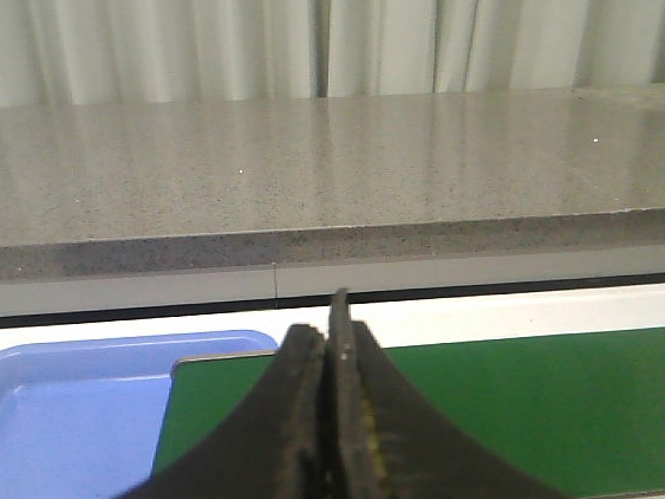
closer to viewer point (x=56, y=50) vs point (x=578, y=241)	point (x=578, y=241)
d(point (x=578, y=241), point (x=397, y=440))	62.1 centimetres
est. distance point (x=226, y=473) to point (x=56, y=50)	123.0 centimetres
camera depth of point (x=572, y=20)	118.2 centimetres
